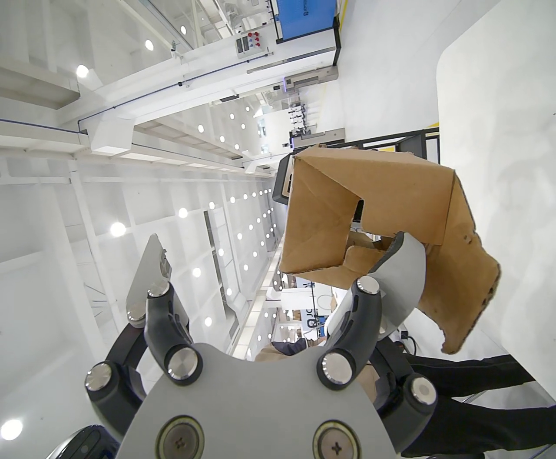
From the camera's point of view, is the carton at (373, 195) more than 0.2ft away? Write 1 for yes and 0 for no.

1

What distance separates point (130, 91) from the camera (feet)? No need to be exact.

9

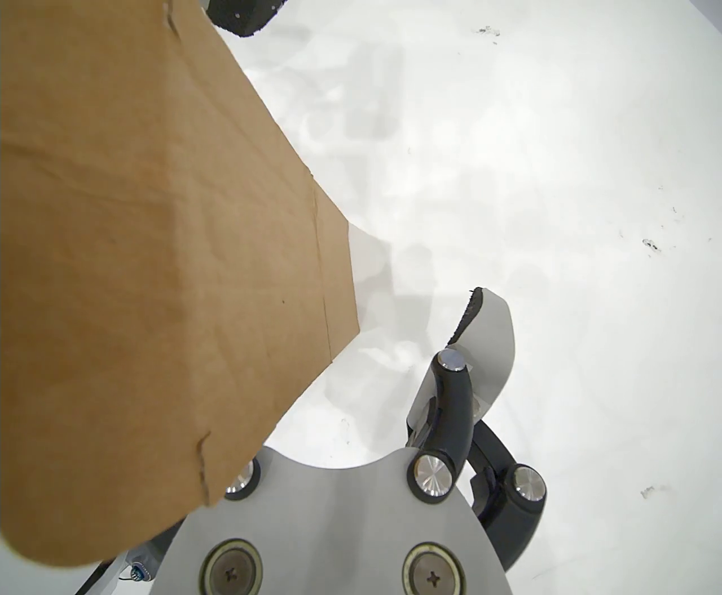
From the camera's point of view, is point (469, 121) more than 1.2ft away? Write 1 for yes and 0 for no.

0

